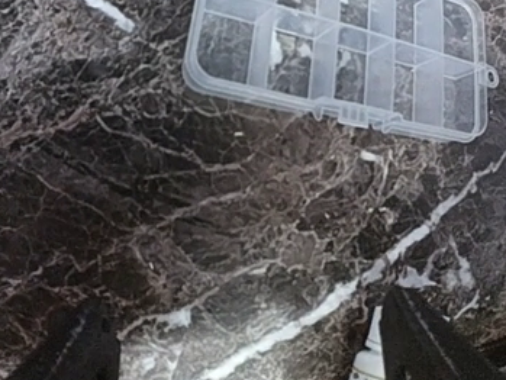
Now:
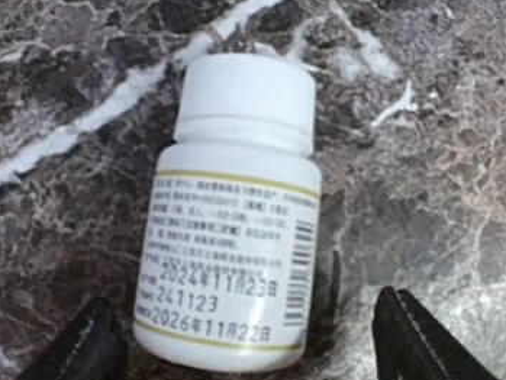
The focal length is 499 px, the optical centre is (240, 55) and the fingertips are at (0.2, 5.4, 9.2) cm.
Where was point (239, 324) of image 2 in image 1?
out of view
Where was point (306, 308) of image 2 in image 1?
out of view
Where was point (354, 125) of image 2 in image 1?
[446, 318]
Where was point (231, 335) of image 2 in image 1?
out of view
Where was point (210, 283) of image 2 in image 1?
out of view
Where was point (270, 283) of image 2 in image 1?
out of view
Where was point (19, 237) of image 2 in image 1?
out of view
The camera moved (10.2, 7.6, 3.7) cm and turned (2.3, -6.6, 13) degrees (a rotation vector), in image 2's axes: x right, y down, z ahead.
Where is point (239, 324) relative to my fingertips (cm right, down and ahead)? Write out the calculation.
Match in image 1: out of view, so can't triangulate
Estimated depth ≈ 7.4 cm
Right of the camera ≈ 0.0 cm
Down from the camera ≈ 4.4 cm
Offset = (right, down, depth) − fingertips = (0.0, 4.4, 7.4) − (0.2, 5.4, 9.2) = (-0.2, -1.0, -1.8) cm
Would closing now pinch that exact spot? maybe
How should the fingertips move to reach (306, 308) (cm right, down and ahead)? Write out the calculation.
Match in image 1: out of view, so can't triangulate
Estimated depth ≈ 8.3 cm
Right of the camera ≈ 1.2 cm
Down from the camera ≈ 4.6 cm
Offset = (right, down, depth) − fingertips = (1.2, 4.6, 8.3) − (0.2, 5.4, 9.2) = (1.0, -0.8, -0.9) cm
Would closing now pinch that exact spot? maybe
